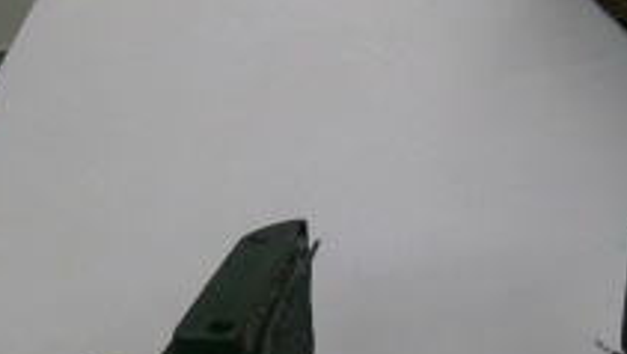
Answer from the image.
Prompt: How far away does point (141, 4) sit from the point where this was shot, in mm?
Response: Depth: 339 mm.

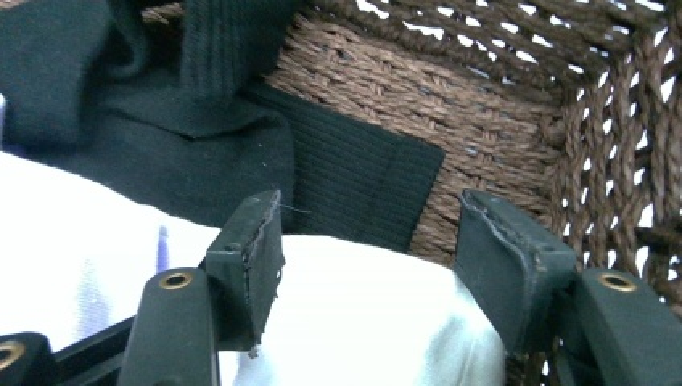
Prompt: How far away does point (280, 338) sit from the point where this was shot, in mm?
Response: Depth: 105 mm.

